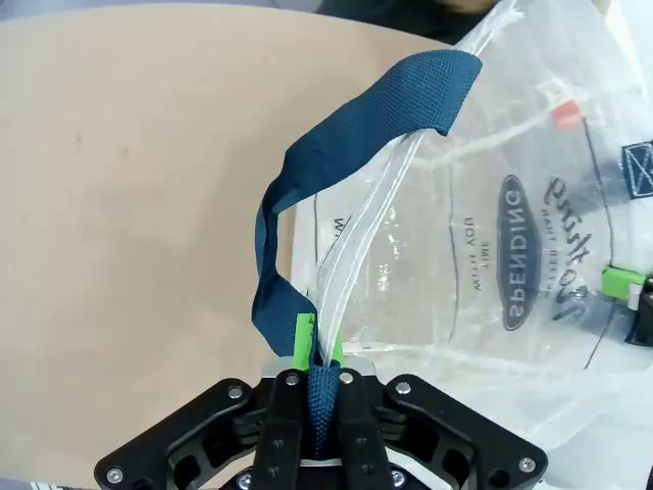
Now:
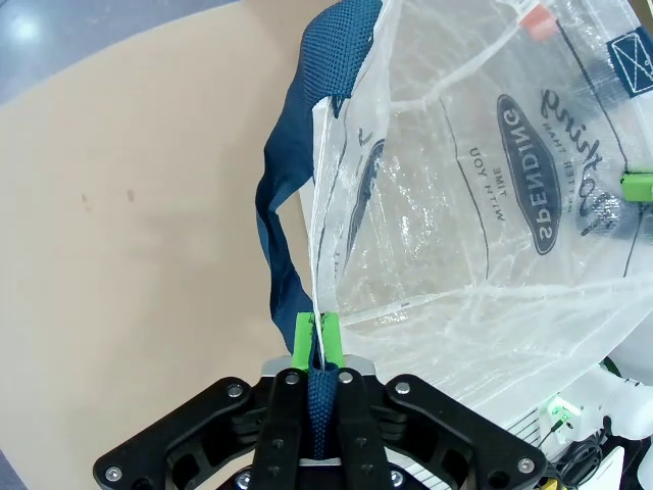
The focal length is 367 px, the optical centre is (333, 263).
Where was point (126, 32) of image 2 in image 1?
out of view
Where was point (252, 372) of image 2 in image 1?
[186, 364]
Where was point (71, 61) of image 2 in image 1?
[117, 2]
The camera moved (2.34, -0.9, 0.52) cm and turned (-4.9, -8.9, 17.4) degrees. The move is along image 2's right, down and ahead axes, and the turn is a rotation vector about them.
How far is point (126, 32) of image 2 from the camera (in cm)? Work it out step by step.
In image 1: out of view, so can't triangulate
Depth by eye ~ 33.9 cm
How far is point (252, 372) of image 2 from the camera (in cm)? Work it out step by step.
In image 1: (186, 364)
Lens distortion: too large to triangulate
Depth by eye ~ 38.6 cm
